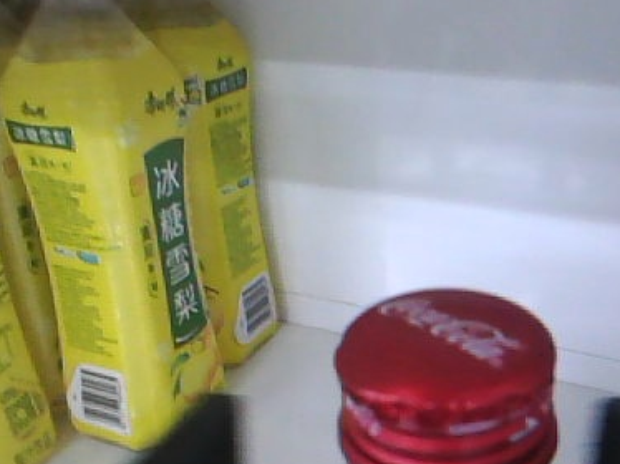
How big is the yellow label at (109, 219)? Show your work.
Physical span: about 17.2 cm
Edges: (86, 60), (143, 447)
Span in pixels = sqrt((143 - 86)^2 + (447 - 60)^2) = 391 px
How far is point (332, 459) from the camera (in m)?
0.379
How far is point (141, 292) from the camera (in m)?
0.346
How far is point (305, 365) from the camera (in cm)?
44.5
